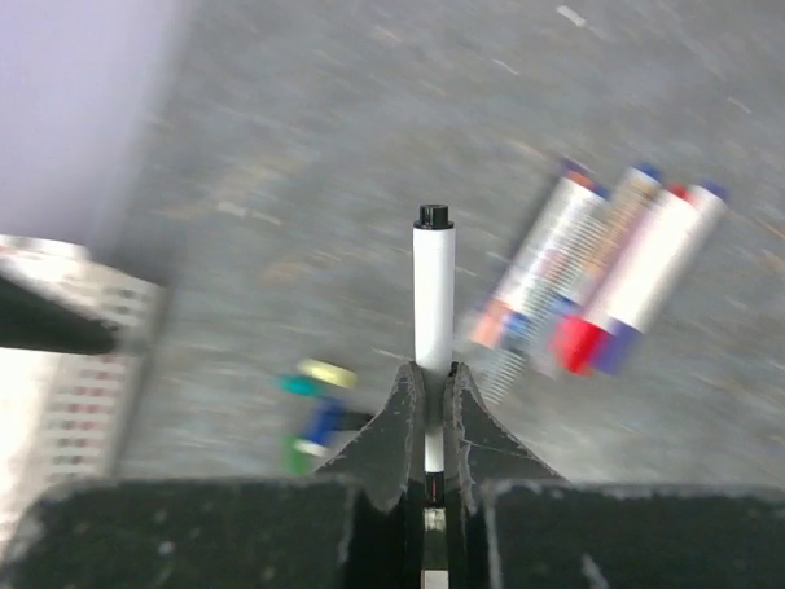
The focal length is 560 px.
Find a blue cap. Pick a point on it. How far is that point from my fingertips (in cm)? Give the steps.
Where the fingertips would meet: pixel (438, 375), depth ~ 15.0 cm
Blue cap: pixel (623, 335), depth ~ 31.4 cm
Forward = object depth - fingertip depth = 31.4 - 15.0 = 16.4 cm
Right of the fingertips ~ 10.3 cm
Down from the fingertips ~ -0.4 cm
Straight-line distance = sqrt(forward**2 + right**2 + down**2) = sqrt(16.4**2 + 10.3**2 + (-0.4)**2) = 19.4 cm
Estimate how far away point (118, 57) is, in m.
0.65
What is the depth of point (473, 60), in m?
0.41
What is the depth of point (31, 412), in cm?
44.3
